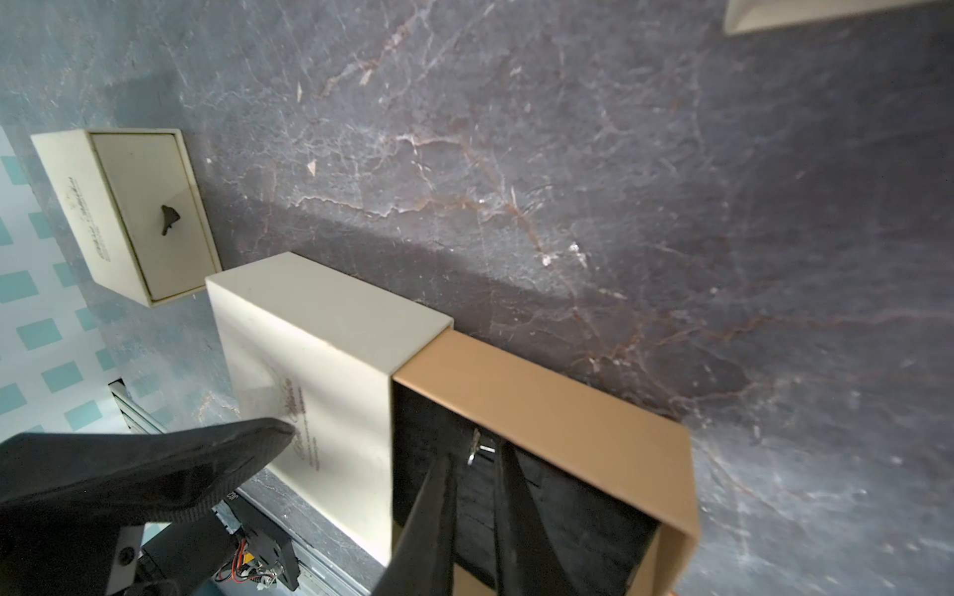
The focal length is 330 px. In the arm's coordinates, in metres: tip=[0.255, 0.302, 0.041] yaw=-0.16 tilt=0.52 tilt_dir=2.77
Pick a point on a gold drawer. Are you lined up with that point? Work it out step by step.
Gold drawer: pixel (541, 407)
Where the gripper would land: (515, 409)
Error right in the image ~ 0.015 m
Error up in the image ~ 0.022 m
Image right, in the arm's axes = (cos(yaw), sin(yaw)) = (cos(-0.16), sin(-0.16)) = (0.987, -0.159)
Image up, in the arm's axes = (-sin(yaw), cos(yaw)) = (0.159, 0.987)
Move = error right * image right + error up * image up = 0.015 * (0.987, -0.159) + 0.022 * (0.159, 0.987) = (0.018, 0.019) m
Goal = tip + move = (0.255, 0.302) + (0.018, 0.019) = (0.273, 0.321) m
Length of the move = sqrt(0.018**2 + 0.019**2) = 0.026 m
Lined up (within 0.02 m)? 0.026 >= 0.02, so no
